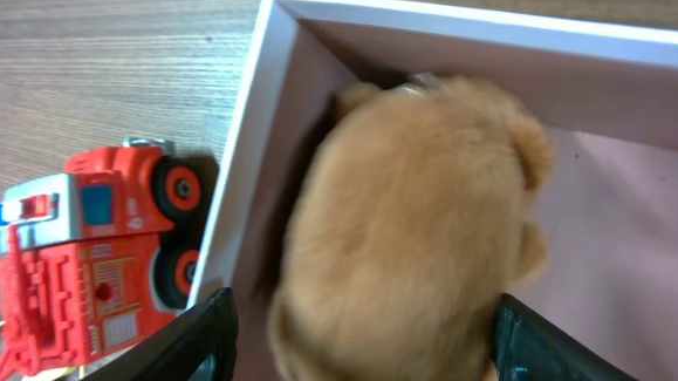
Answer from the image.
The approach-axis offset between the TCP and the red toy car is 1.8 inches.
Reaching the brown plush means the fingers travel 0.4 inches to the right, 0.8 inches up and 0.1 inches forward.
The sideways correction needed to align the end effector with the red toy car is 4.2 inches to the left.
